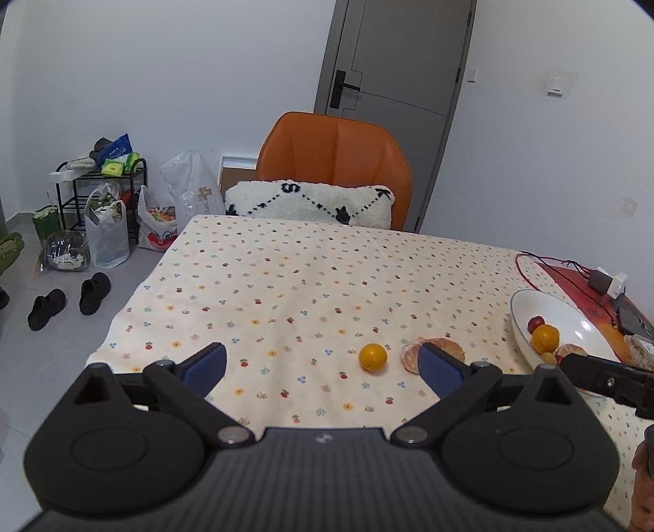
more remote of the dotted tablecloth seen at x=311, y=282 and the orange chair seen at x=335, y=151:
the orange chair
the white cushion seen at x=311, y=202 compared to the white bowl seen at x=572, y=316, nearer:
the white bowl
point x=122, y=370 vs point x=499, y=66 closest:
point x=122, y=370
point x=197, y=61 z-depth:
130.9 cm
closer: point x=534, y=109 or point x=129, y=249:
point x=534, y=109
point x=480, y=208 depth:
144.8 cm
range to point x=529, y=357:
26.9 cm
direct distance point x=534, y=109–the orange chair seen at x=335, y=151:
101.0 cm
